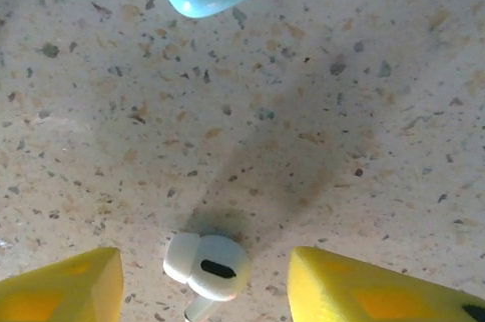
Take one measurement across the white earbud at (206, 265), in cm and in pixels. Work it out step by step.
Real size ≈ 1.8 cm
Edges: (193, 233), (222, 301)
Size in pixels = √((222 − 193)² + (301 − 233)²) = 74 px
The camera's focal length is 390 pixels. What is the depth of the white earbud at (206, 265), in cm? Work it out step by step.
Distance = focal length × real size ÷ size in pixels = 390 × 1.8 ÷ 74 = 9.5 cm
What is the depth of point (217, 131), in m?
0.092
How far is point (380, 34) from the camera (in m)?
0.079
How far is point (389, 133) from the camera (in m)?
0.088
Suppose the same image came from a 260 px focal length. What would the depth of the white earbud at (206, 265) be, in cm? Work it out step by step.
Distance = focal length × real size ÷ size in pixels = 260 × 1.8 ÷ 74 = 6.3 cm
